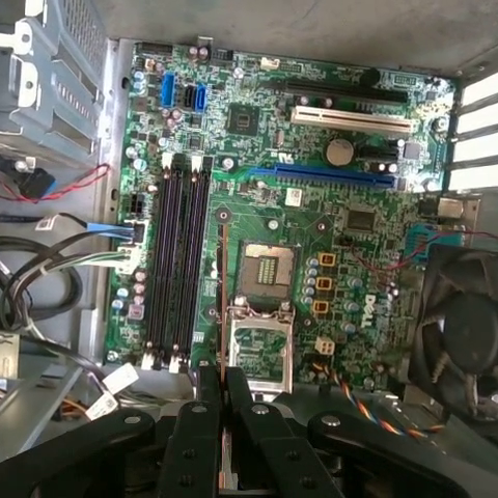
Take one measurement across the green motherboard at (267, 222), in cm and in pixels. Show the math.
Real size: about 22.3 cm
Endpoints: (120, 203), (407, 240)
Size in the image = sqrt((407 - 120)^2 + (240 - 203)^2) = 289 px
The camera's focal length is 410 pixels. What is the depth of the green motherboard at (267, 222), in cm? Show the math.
Depth = focal length * real size / size in the image = 410 * 22.3 / 289 = 31.6 cm
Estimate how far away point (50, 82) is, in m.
0.20
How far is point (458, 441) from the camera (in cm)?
24.8
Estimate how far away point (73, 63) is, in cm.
22.8
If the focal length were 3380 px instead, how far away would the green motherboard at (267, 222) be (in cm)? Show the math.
Depth = focal length * real size / size in the image = 3380 * 22.3 / 289 = 260.8 cm
